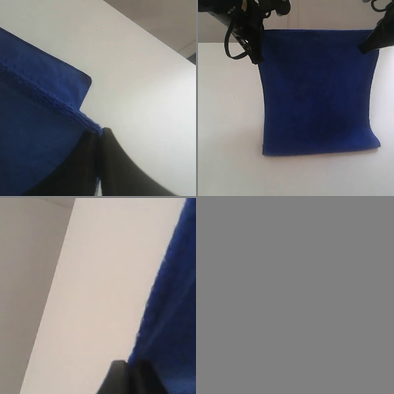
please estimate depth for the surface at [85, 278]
about 520 millimeters
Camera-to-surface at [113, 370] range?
about 104 millimeters
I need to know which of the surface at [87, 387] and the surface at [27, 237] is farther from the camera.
the surface at [27, 237]
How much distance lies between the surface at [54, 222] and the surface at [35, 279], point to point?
about 171 millimeters
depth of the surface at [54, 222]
about 945 millimeters
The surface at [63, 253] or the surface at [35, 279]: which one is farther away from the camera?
the surface at [35, 279]
